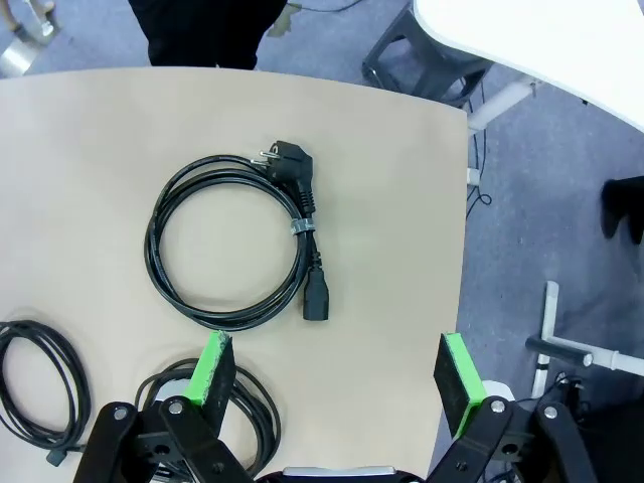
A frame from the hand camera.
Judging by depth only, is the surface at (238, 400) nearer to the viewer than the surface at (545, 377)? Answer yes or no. yes
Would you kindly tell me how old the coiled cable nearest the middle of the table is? Can't tell from the photo.
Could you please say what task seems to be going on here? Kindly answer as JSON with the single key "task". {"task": "handling coiled cables on a table with a gripper"}
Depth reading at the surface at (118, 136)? 317 millimetres
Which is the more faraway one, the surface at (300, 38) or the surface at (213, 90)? the surface at (300, 38)
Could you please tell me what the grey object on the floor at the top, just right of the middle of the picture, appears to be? A plastic stool
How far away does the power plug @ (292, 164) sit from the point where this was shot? 304 millimetres
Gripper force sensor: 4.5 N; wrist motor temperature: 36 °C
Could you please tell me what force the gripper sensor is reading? The gripper force sensor reads 4.5 N.
